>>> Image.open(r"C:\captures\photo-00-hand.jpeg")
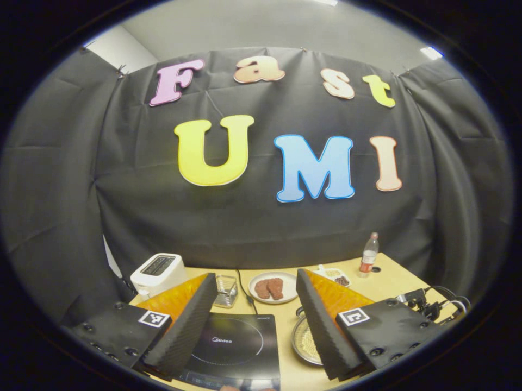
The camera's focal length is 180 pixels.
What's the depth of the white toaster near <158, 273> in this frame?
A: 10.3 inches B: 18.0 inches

B

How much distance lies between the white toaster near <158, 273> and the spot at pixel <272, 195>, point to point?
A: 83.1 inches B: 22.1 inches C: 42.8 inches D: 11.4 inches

B

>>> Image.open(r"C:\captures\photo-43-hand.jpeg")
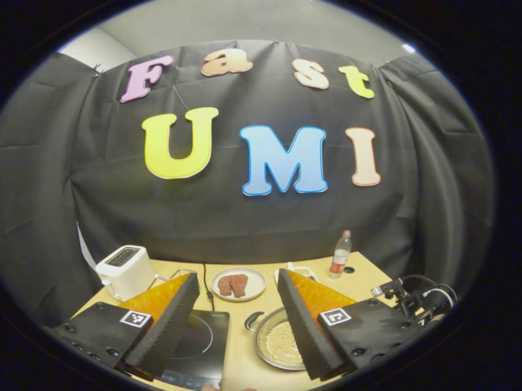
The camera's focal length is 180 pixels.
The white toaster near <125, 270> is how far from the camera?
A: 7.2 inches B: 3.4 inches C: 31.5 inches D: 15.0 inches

D

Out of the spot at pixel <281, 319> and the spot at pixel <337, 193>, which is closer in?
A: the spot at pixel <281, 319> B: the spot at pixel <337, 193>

A

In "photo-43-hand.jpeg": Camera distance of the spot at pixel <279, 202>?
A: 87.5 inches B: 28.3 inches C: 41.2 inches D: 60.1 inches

B

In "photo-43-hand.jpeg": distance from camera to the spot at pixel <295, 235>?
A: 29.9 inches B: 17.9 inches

A

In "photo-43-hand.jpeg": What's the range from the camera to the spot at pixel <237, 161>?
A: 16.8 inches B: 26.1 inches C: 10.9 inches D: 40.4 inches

B

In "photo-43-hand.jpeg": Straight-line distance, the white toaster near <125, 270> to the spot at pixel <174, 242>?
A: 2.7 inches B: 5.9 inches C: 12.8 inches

C

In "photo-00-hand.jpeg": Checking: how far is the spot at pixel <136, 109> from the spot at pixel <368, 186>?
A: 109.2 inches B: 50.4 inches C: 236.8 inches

B

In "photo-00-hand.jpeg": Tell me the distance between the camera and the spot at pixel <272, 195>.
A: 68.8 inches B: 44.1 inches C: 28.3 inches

C

